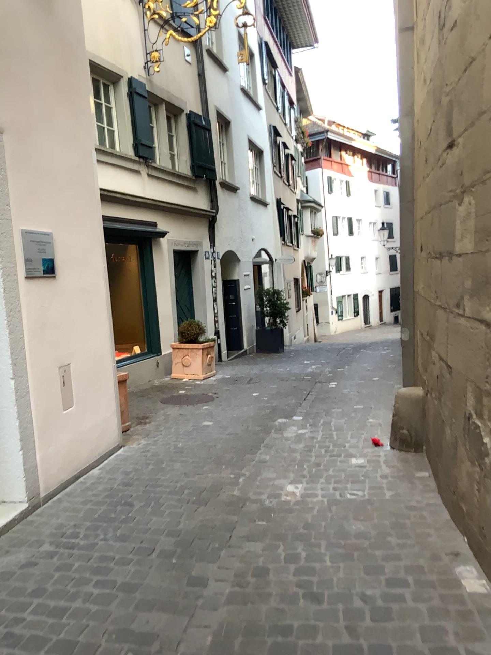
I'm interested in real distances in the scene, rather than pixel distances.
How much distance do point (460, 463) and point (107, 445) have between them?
2789mm

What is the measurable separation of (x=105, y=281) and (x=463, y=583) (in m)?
3.30

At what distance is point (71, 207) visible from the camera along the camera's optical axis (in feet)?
12.8

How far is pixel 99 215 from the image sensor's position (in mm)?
4316

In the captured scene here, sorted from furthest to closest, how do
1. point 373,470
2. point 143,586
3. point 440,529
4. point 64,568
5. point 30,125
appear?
point 373,470
point 30,125
point 440,529
point 64,568
point 143,586

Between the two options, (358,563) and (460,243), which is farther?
(460,243)

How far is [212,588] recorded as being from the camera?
240 centimetres

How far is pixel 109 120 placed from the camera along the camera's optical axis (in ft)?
15.7

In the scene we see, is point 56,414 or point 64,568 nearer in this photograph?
point 64,568

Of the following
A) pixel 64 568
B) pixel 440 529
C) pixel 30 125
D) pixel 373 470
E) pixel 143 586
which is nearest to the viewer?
pixel 143 586

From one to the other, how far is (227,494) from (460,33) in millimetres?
2873

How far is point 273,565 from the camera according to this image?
8.43 feet

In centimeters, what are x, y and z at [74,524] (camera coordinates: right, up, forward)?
(-96, -115, 306)

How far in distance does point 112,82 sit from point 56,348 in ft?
8.61

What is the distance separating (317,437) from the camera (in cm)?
466

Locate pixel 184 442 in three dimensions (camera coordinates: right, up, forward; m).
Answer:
(-0.52, -1.05, 4.63)

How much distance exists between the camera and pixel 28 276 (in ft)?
11.0

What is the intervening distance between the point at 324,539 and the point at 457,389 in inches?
40.8

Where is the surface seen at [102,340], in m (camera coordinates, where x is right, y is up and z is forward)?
(-1.15, -0.16, 4.37)

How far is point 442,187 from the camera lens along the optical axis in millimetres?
2992

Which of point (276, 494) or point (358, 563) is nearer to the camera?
point (358, 563)

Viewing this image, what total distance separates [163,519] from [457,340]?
1911mm

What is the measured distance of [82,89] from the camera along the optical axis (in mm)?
4109
